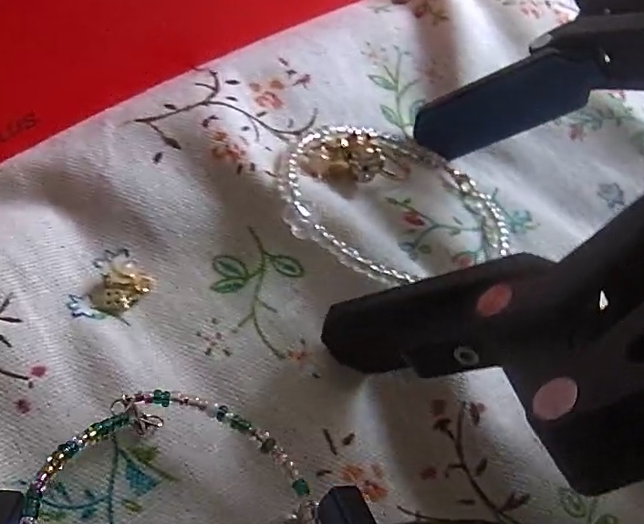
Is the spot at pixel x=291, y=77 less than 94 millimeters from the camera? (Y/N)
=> N
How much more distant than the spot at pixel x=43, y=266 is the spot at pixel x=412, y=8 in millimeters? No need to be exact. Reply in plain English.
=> Depth-wise, the spot at pixel x=412, y=8 exceeds the spot at pixel x=43, y=266 by 86 millimeters.
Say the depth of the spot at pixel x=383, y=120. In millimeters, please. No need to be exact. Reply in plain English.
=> The depth at the spot at pixel x=383, y=120 is 196 millimeters.
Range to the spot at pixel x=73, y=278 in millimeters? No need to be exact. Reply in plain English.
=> Along the camera's viewing axis, the spot at pixel x=73, y=278 is 146 millimeters out.
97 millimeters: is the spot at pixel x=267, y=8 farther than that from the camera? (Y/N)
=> Y
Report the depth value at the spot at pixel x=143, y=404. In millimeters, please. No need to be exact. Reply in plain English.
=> The distance from the camera to the spot at pixel x=143, y=404 is 132 millimeters.
